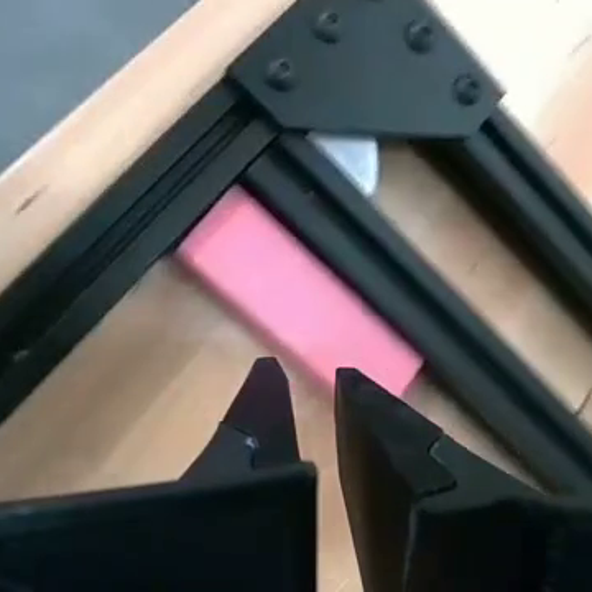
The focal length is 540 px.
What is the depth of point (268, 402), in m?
0.084
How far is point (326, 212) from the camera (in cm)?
14.7
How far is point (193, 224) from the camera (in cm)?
13.8
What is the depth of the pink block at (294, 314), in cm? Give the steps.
True span: about 2.6 cm
Edges: (269, 341), (333, 273)
Span in the image = sqrt((333 - 269)^2 + (341 - 273)^2) = 93 px
Distance = focal length * true span / span in the image = 540 * 2.6 / 93 = 15.1 cm
